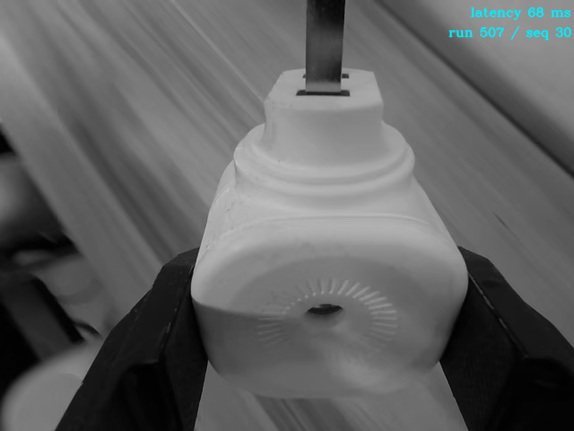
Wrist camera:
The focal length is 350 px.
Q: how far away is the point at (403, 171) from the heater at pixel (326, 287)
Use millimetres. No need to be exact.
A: 28 millimetres
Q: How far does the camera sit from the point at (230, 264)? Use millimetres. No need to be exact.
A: 65 millimetres
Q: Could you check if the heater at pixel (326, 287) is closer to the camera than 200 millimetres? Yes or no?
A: yes
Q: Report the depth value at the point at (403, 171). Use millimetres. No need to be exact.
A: 71 millimetres
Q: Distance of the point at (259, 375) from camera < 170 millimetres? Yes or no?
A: yes
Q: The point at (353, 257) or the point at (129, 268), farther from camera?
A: the point at (129, 268)
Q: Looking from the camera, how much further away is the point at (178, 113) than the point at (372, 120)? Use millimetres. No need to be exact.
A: 146 millimetres
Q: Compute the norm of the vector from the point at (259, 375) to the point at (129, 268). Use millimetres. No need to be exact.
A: 158 millimetres
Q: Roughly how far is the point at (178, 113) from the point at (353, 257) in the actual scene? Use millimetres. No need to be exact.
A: 181 millimetres
